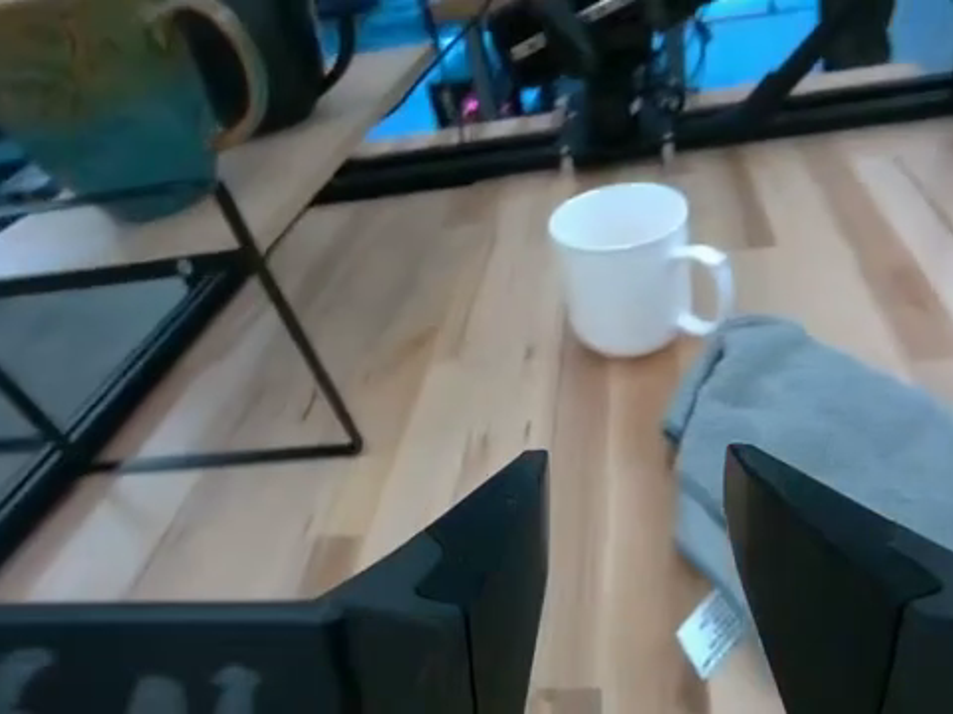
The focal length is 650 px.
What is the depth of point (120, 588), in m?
0.346
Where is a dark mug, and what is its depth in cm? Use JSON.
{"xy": [278, 38], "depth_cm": 42.2}
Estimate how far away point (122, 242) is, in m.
0.339
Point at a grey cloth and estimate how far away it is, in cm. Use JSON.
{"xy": [781, 395], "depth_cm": 35.2}
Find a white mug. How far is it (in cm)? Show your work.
Location: (618, 227)
Edge pixels: (622, 184), (662, 346)
Size in the image = sqrt((662 - 622)^2 + (346 - 184)^2) = 167 px
Actual size: about 11.1 cm
Distance from the camera = focal length * actual size / size in the image = 650 * 11.1 / 167 = 43.2 cm
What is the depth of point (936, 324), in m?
0.413
